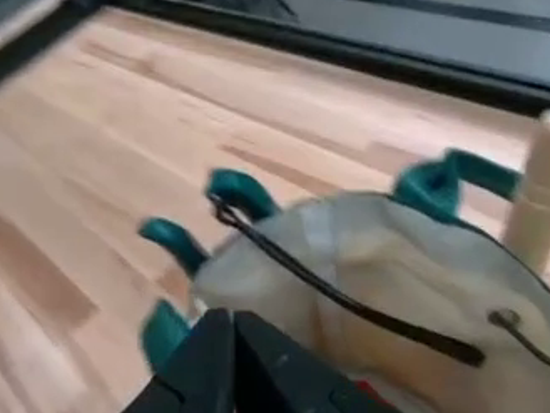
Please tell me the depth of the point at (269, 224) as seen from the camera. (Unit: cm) 22.4
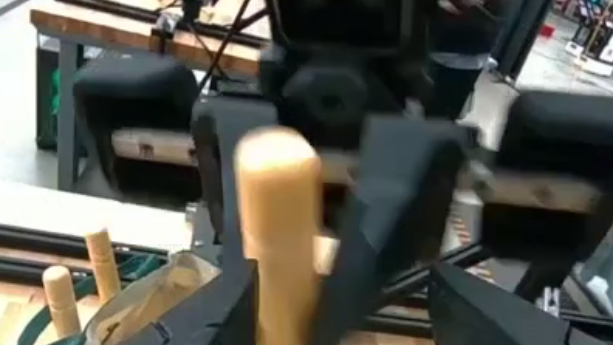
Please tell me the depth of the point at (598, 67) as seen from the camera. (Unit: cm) 501.5
